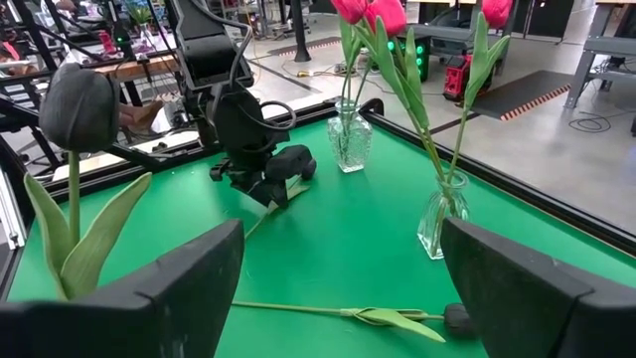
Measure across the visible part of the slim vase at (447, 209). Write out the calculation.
True size ≈ 12.2 cm
Edge pixels: (429, 257), (462, 173)
Apparent size = sqrt((462 - 429)^2 + (257 - 173)^2) = 90 px
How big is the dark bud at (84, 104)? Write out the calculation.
True size ≈ 4.2 cm
Edge pixels: (68, 149), (97, 73)
Apparent size = sqrt((97 - 68)^2 + (149 - 73)^2) = 81 px
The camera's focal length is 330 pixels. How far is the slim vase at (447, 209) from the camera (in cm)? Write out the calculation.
Depth = focal length * true size / apparent size = 330 * 12.2 / 90 = 44.7 cm
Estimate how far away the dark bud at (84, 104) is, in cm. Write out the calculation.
Depth = focal length * true size / apparent size = 330 * 4.2 / 81 = 17.1 cm
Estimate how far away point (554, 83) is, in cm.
328.3
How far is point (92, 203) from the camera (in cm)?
64.8
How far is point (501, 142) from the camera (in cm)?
241.6
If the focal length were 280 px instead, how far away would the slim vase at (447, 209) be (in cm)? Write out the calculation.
Depth = focal length * true size / apparent size = 280 * 12.2 / 90 = 38.0 cm
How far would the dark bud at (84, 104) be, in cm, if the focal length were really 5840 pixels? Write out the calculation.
Depth = focal length * true size / apparent size = 5840 * 4.2 / 81 = 302.8 cm
